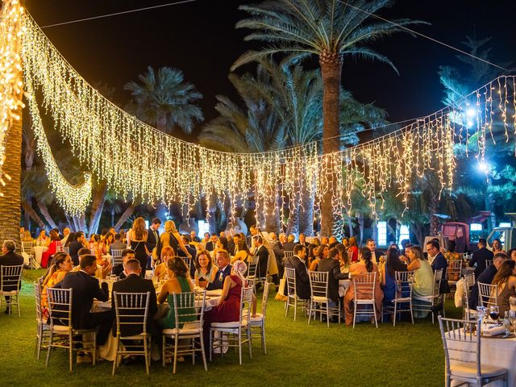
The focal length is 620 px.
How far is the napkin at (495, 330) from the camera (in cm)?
616.4
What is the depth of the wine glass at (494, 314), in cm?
664.1
